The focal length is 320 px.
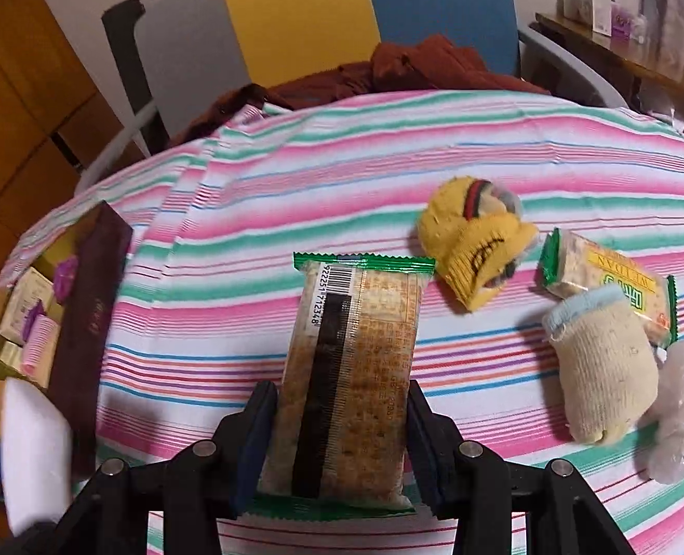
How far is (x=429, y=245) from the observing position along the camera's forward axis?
0.615ft

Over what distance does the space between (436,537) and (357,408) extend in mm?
88

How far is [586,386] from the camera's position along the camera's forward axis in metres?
0.108

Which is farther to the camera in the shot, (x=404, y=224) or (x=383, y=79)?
(x=383, y=79)

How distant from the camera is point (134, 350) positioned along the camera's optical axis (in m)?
0.210

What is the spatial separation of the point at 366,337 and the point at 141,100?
1335 millimetres

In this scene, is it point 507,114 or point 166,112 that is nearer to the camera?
point 507,114

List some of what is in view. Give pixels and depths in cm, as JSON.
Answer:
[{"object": "cracker pack", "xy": [353, 379], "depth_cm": 11.0}]

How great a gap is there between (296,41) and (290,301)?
2.700 feet

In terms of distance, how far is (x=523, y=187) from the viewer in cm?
22.6

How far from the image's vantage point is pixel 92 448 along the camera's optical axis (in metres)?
0.165

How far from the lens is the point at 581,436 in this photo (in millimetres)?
103

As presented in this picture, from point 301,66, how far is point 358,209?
2.451 ft

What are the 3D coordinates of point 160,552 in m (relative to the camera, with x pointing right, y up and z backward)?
(-0.114, -0.169, -0.118)

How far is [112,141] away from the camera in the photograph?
730 mm

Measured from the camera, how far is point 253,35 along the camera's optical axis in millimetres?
680

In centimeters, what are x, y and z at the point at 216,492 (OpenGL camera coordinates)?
(-3.0, -5.1, -6.0)

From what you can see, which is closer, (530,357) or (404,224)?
(530,357)
